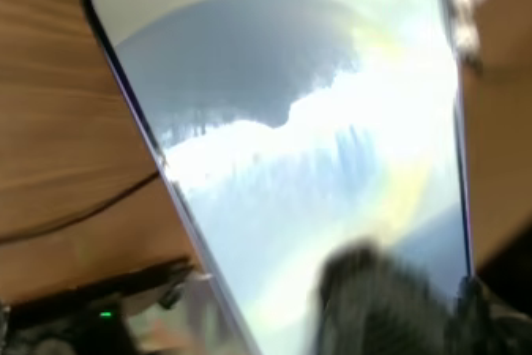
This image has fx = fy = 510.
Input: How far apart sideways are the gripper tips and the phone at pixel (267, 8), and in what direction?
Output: Right: 0.8 centimeters.
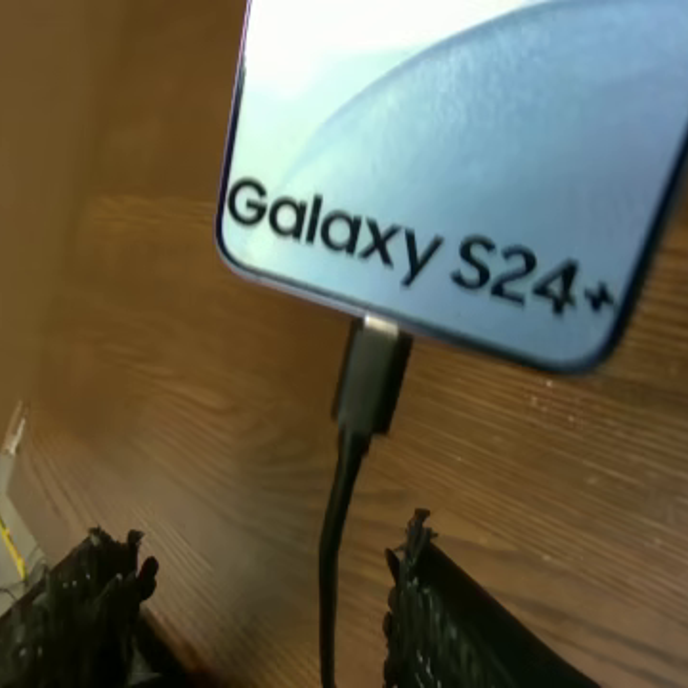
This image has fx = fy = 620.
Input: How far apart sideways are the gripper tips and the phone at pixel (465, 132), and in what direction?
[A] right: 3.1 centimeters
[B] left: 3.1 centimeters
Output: [A] right: 3.1 centimeters
